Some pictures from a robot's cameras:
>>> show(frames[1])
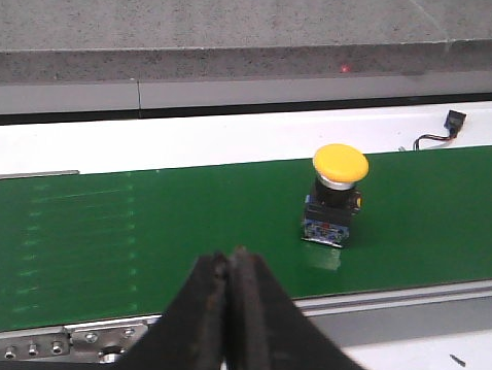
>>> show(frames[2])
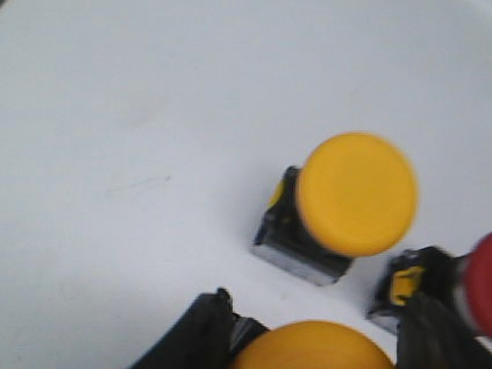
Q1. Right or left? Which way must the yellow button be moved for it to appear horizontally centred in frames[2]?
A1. left

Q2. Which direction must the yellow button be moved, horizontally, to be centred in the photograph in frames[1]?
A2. left

